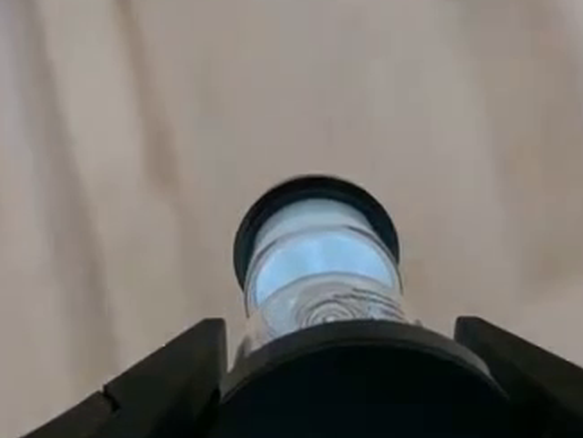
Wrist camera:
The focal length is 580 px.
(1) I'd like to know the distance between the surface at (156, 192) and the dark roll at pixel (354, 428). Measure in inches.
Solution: 8.7 inches
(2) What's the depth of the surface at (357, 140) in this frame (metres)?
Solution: 0.263 metres
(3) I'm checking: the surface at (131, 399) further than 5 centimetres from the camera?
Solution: yep
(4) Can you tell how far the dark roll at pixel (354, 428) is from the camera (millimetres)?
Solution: 71 millimetres
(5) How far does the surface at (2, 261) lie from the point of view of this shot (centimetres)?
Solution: 28.9 centimetres
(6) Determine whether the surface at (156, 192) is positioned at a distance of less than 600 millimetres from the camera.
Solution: yep
